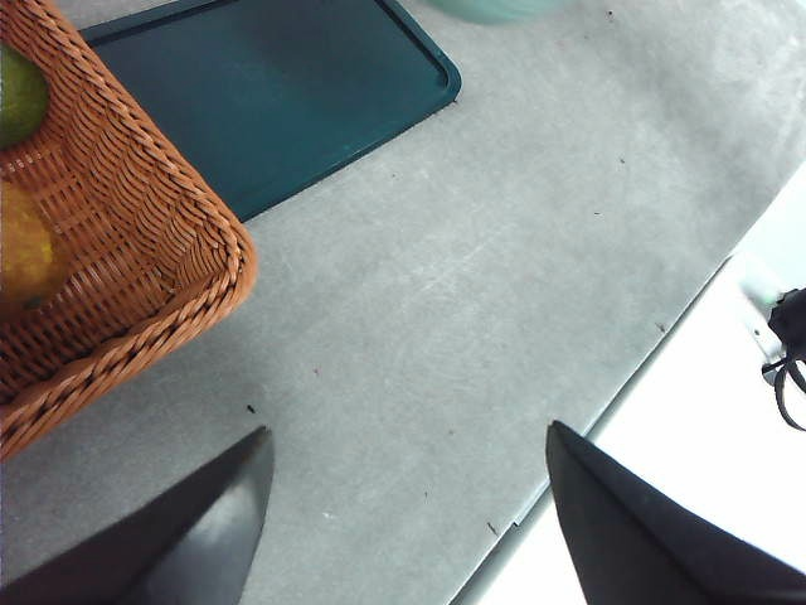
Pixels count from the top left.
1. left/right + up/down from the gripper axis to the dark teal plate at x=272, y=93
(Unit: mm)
left by 99 millimetres and up by 68 millimetres
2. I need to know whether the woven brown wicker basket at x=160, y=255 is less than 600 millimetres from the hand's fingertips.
yes
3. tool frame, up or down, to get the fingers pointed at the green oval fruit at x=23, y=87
up
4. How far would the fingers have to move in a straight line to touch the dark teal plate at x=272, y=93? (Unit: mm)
about 347 millimetres
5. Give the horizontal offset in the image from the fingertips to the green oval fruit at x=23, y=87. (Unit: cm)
left by 19.8 centimetres
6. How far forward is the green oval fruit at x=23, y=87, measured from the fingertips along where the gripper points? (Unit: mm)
about 204 millimetres
